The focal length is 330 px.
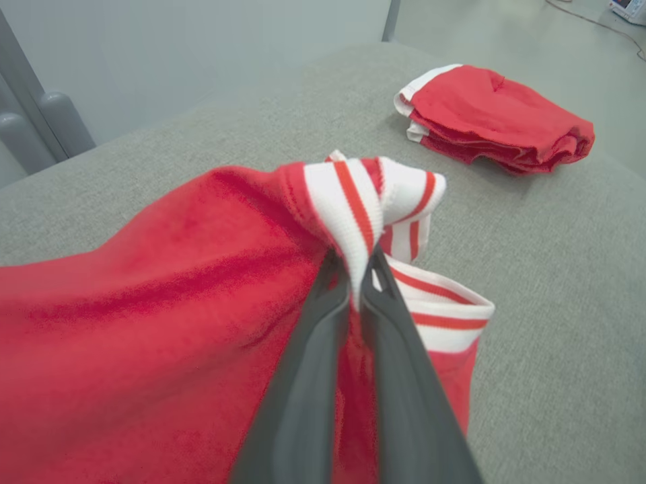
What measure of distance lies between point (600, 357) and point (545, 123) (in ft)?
0.606

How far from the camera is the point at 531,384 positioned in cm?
18.6

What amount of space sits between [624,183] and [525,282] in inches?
8.66

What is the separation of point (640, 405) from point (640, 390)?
0.036 feet

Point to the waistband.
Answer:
(359, 201)

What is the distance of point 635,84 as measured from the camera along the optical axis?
1336 millimetres

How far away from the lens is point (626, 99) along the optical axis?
1238 millimetres

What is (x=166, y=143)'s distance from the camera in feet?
0.846

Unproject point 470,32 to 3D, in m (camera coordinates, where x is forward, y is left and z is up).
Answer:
(1.457, -0.701, 0.998)

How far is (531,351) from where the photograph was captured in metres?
0.197

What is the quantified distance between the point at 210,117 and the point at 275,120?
0.183 feet

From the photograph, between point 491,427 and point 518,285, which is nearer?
point 491,427

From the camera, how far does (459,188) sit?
10.56 inches

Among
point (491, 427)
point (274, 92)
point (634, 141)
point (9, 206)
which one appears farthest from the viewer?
point (634, 141)

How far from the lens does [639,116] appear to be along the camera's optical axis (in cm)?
116.5

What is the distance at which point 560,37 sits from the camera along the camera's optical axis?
1.552 metres

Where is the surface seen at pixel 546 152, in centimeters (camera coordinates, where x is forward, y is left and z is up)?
(24.4, -17.8, 7.1)

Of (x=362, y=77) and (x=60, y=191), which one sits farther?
(x=362, y=77)
